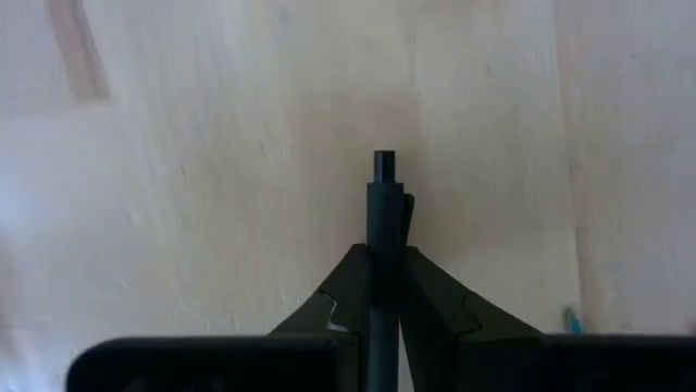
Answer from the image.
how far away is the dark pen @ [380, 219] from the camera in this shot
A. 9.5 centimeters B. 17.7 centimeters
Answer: A
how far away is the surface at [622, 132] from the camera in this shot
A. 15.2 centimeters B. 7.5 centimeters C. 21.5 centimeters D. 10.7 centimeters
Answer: D
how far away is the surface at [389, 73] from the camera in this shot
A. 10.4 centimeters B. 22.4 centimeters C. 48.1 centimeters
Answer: A
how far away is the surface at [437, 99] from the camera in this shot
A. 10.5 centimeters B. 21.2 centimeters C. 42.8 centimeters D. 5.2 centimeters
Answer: A
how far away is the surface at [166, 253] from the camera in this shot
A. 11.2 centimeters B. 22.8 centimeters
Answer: A
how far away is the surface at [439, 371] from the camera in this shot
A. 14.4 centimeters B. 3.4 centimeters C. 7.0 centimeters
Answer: C
